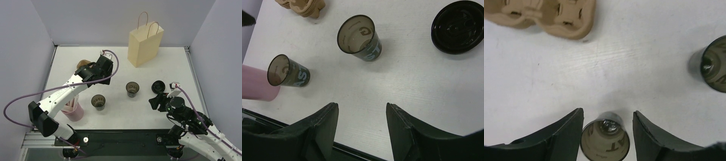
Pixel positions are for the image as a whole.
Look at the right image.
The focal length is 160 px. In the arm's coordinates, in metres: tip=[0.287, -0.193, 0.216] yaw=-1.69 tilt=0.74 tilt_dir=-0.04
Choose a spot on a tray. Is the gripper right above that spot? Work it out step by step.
Tray: pixel (544, 13)
Spot straight below the gripper: (618, 88)
Error right in the image ≈ -0.133 m
Error up in the image ≈ 0.142 m
Image right, in the arm's axes = (cos(yaw), sin(yaw)) = (cos(-1.69), sin(-1.69)) = (-0.119, -0.993)
Image up, in the arm's axes = (-sin(yaw), cos(yaw)) = (0.993, -0.119)
Move = error right × image right + error up × image up = -0.133 × (-0.119, -0.993) + 0.142 × (0.993, -0.119) = (0.157, 0.115) m
Goal = tip + move = (0.287, -0.193) + (0.157, 0.115) = (0.444, -0.078) m
Length of the move = √(0.157² + 0.115²) = 0.195 m
Lined up (within 0.02 m)? 0.195 ≥ 0.02, so no
